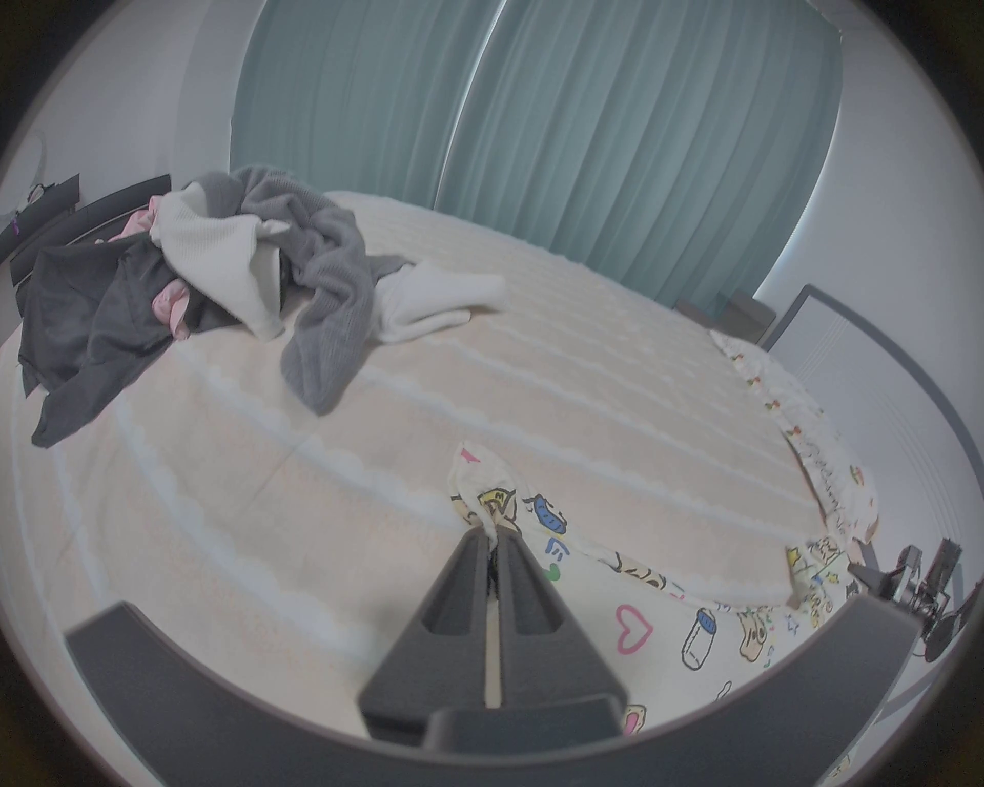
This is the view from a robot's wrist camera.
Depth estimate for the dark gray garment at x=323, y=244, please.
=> Around 0.209 metres.
